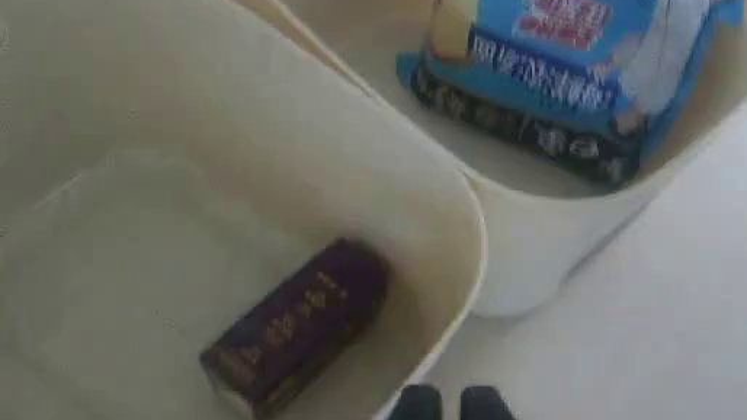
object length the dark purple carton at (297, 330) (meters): 0.093
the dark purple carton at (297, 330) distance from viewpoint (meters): 0.324
